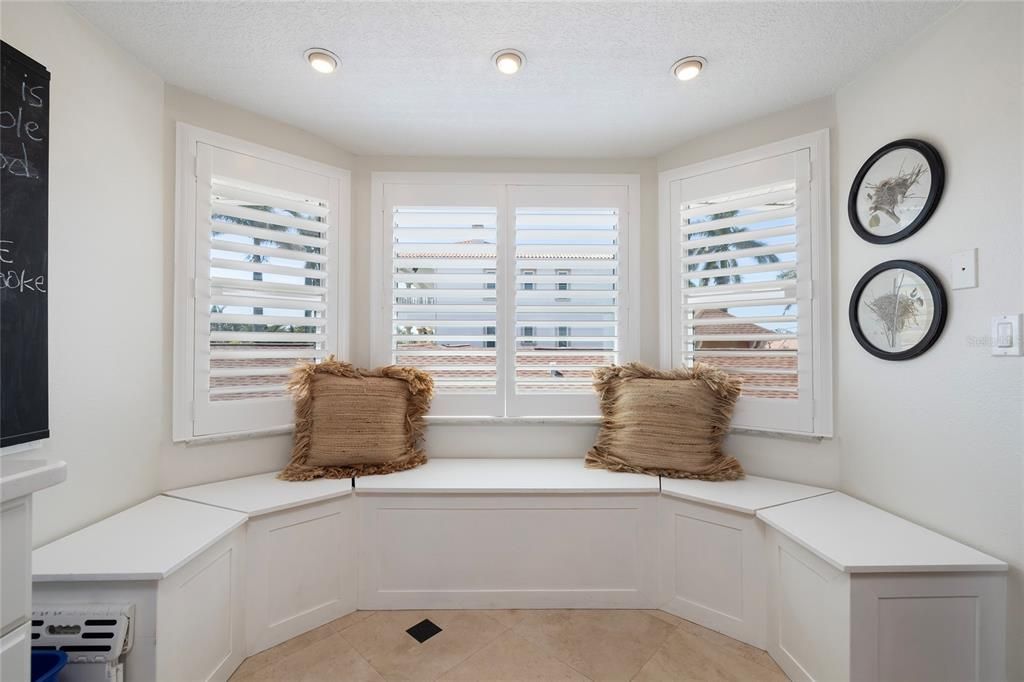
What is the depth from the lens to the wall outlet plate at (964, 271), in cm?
136.4
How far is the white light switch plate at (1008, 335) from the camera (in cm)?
125.7
